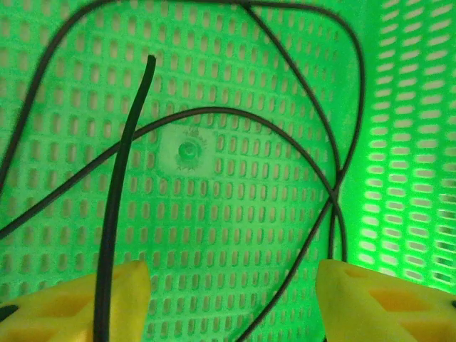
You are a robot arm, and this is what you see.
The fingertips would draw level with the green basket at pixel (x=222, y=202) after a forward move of 5.2 cm.
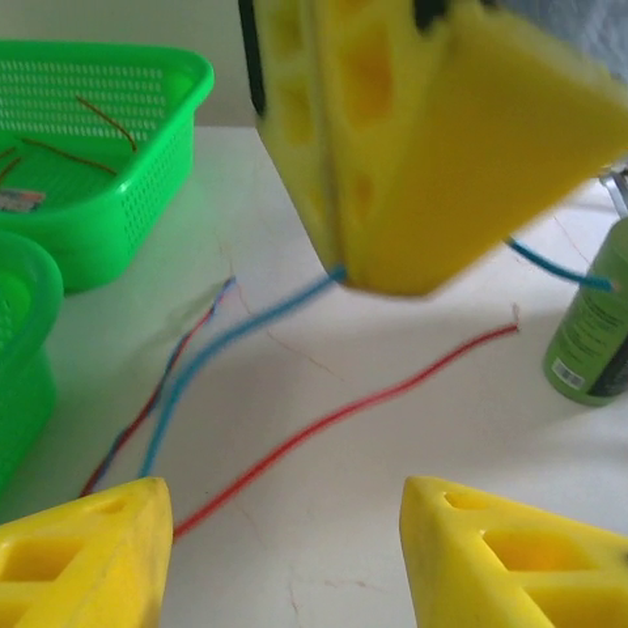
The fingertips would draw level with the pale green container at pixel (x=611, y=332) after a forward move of 16.7 cm.
